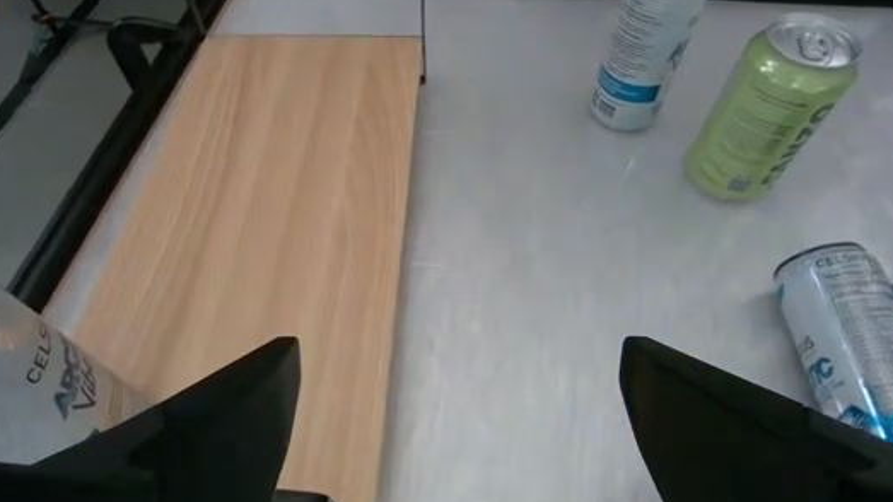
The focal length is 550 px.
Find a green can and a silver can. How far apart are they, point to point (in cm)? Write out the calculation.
Green can: at (793, 77), depth ≈ 33.3 cm
Silver can: at (880, 391), depth ≈ 28.8 cm
Difference in the image plane ≈ 18.2 cm
Depth difference = 33.3 − 28.8 = 4.5 cm
Distance = √(difference in the image plane² + depth difference²) = √(18.2² + 4.5²) = 18.7 cm
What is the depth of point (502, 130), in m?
0.48
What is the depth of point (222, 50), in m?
0.48
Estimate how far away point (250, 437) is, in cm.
8.2
